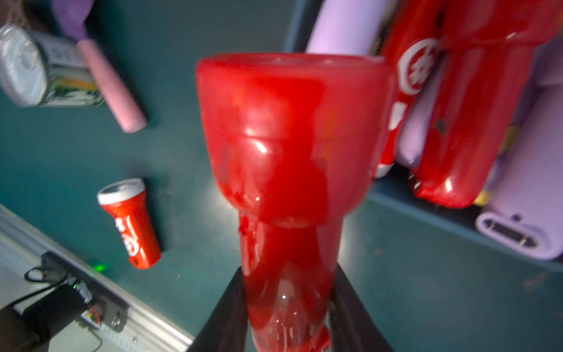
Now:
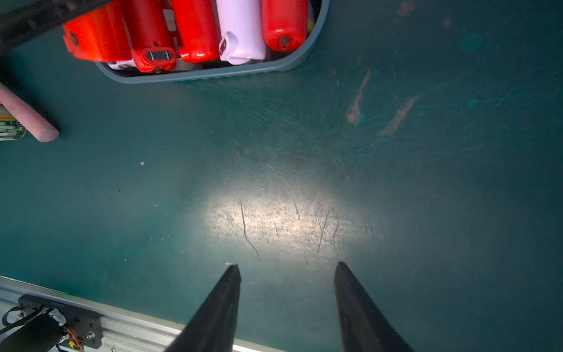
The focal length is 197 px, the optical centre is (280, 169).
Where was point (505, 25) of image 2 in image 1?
out of view
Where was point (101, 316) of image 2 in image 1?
[129, 306]
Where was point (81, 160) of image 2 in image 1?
[164, 162]
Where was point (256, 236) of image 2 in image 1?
hidden
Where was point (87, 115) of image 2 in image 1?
[192, 120]
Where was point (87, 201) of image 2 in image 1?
[154, 204]
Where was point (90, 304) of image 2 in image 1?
[120, 291]
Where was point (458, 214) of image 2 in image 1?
out of view
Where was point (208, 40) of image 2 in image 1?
[467, 185]
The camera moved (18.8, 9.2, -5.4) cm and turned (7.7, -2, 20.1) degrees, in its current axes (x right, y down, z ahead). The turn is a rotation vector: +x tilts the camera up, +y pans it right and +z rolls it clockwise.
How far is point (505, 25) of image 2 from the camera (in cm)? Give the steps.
Match in image 1: out of view, so can't triangulate
Depth by eye ≈ 18.5 cm
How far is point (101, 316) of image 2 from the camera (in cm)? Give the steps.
Match in image 1: (129, 306)
Lens distortion: small, but non-square pixels can throw off triangulation
Depth by eye ≈ 37.6 cm
